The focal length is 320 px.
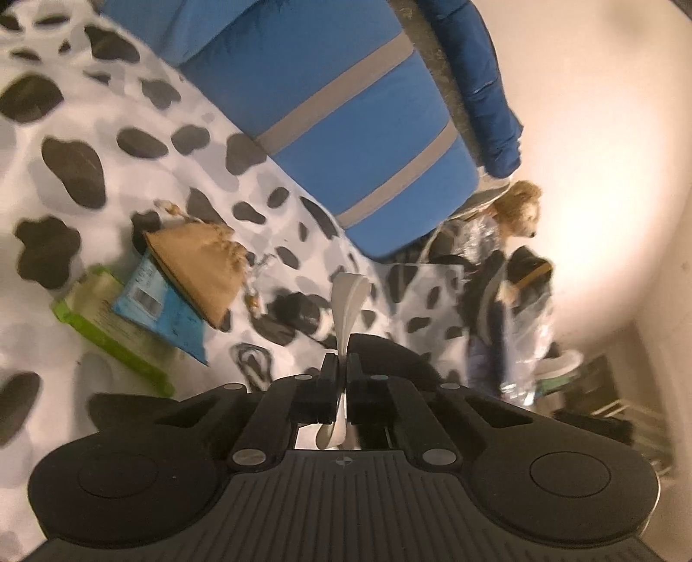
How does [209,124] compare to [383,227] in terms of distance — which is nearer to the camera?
[209,124]

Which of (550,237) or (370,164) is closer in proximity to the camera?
(370,164)

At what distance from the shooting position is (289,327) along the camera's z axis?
0.389 meters

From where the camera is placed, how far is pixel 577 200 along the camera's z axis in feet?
4.080

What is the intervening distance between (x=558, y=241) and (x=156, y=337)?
1.814 m

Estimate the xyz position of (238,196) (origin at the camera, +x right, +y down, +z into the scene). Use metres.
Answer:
(-0.142, -0.125, 0.410)

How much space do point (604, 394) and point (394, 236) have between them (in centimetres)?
302.7

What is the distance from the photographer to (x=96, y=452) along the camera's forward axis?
5.0cm

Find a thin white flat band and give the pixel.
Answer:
[348, 303]

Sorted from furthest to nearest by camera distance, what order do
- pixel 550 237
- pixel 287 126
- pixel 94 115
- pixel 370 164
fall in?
1. pixel 550 237
2. pixel 370 164
3. pixel 287 126
4. pixel 94 115

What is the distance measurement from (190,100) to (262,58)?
11.9cm

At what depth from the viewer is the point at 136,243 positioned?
23.4 cm

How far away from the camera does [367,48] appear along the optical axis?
0.396 meters

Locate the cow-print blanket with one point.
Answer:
[87,130]

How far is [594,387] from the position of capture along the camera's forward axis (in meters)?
2.290

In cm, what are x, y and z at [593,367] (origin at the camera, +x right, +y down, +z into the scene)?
(251.1, 79.1, 244.2)

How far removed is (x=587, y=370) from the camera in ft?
8.121

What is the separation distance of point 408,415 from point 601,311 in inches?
112.54

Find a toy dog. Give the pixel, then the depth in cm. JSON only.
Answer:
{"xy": [519, 208], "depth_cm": 93.3}

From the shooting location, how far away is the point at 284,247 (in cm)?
46.1
